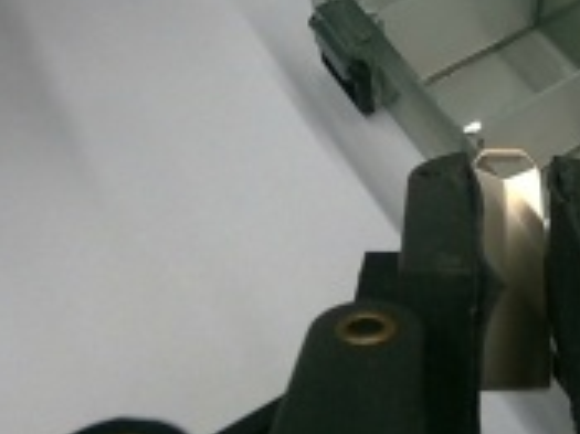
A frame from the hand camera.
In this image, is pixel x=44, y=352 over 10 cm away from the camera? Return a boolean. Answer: true
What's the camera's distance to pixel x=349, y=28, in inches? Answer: I'd say 8.2 in.
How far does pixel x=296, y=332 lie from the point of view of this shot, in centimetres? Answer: 20.5 cm.
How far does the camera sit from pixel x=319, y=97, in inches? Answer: Around 9.5 in.
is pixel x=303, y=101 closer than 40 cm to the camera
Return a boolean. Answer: true
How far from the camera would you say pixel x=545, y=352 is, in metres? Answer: Pixel x=545, y=352 sits about 0.087 m away.
